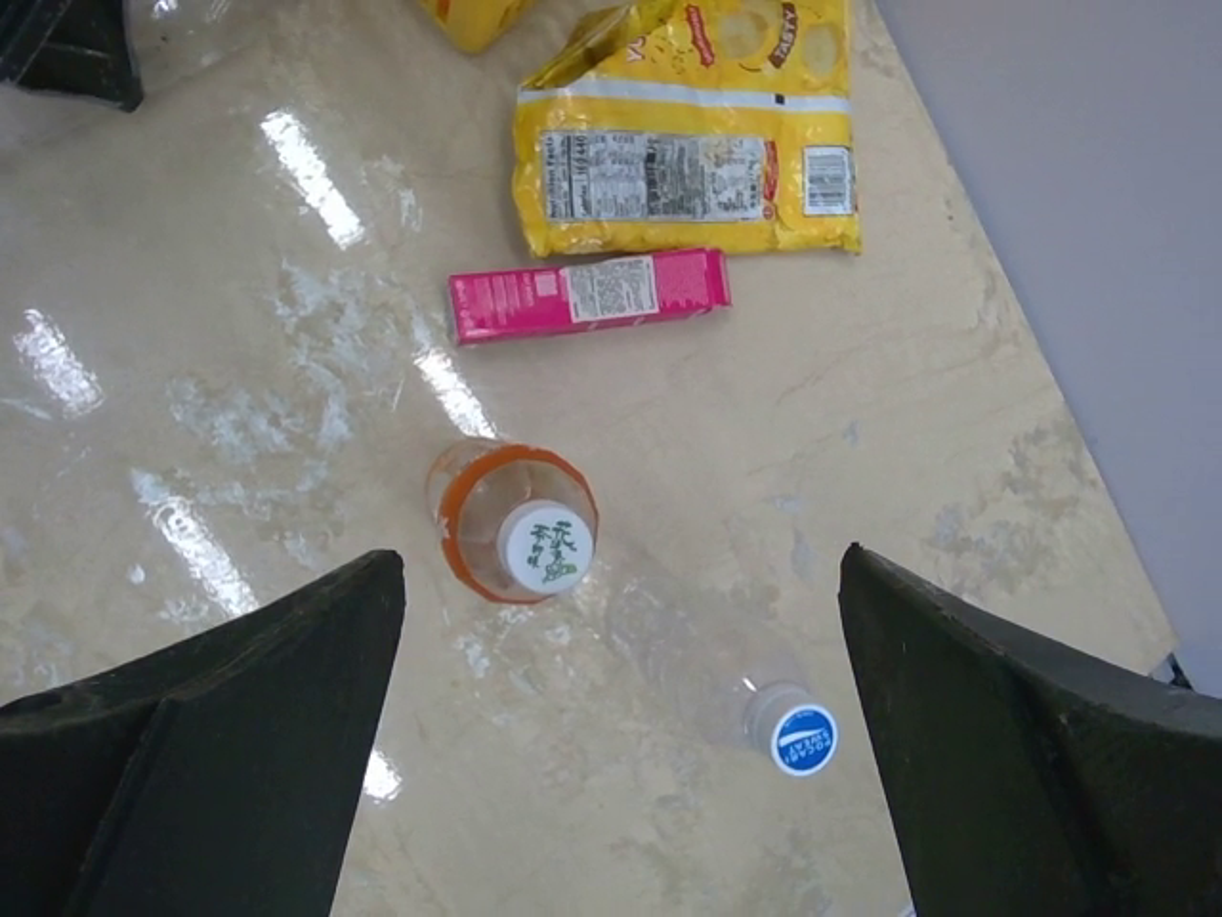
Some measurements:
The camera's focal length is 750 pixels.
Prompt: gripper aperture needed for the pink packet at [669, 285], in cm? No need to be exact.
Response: 4 cm

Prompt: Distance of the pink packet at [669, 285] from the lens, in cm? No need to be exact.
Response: 45 cm

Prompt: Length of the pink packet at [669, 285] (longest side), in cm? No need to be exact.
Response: 17 cm

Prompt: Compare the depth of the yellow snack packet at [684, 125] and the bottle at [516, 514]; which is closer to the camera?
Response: The bottle

